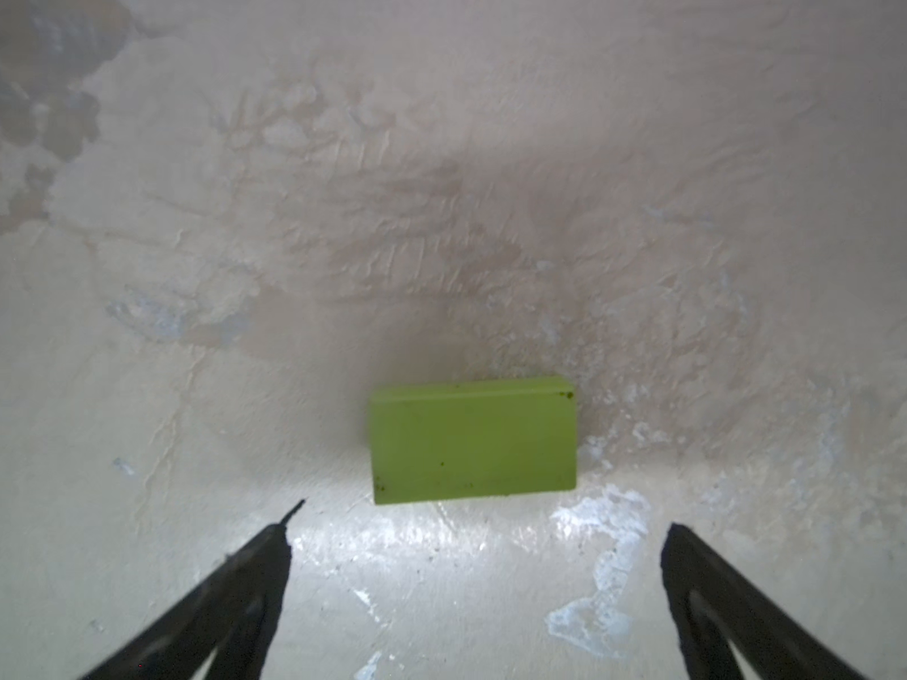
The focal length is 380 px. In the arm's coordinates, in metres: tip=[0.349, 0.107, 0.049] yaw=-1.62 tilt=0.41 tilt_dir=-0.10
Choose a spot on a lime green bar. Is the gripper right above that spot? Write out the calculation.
Lime green bar: at (471, 442)
Spot straight below the gripper: (470, 489)
Error right in the picture ≈ 0.000 m
Error up in the picture ≈ 0.021 m
Picture right, in the arm's axes = (cos(yaw), sin(yaw)) = (cos(-1.62), sin(-1.62)) = (-0.049, -0.999)
Picture up, in the arm's axes = (-sin(yaw), cos(yaw)) = (0.999, -0.049)
Move = error right · picture right + error up · picture up = 0.000 · (-0.049, -0.999) + 0.021 · (0.999, -0.049) = (0.021, -0.001) m
Goal = tip + move = (0.349, 0.107) + (0.021, -0.001) = (0.370, 0.106) m
Length of the move = √(0.021² + (-0.001)²) = 0.021 m
Lined up (within 0.02 m)? 0.021 ≥ 0.02, so no
